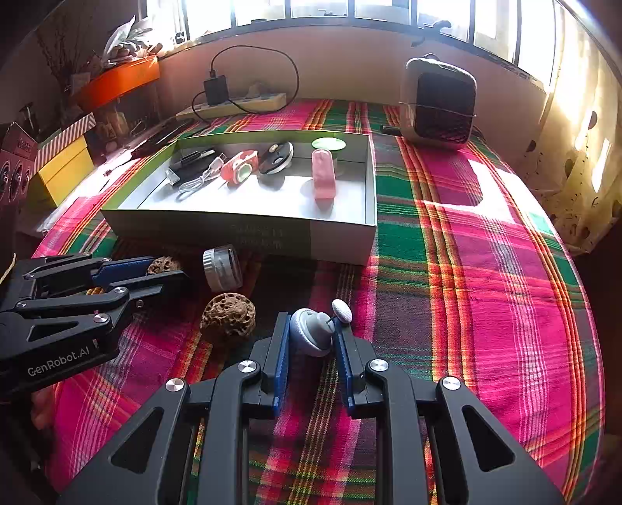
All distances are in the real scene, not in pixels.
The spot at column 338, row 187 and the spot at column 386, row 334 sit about 14.1 cm from each other.
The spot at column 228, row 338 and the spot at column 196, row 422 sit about 5.0 cm from each other.
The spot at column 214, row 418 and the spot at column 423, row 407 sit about 6.6 cm from each other.
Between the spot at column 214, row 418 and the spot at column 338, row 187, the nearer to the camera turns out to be the spot at column 214, row 418.
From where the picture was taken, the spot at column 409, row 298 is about 14.0 cm away.
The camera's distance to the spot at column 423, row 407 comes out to 6.2 cm.
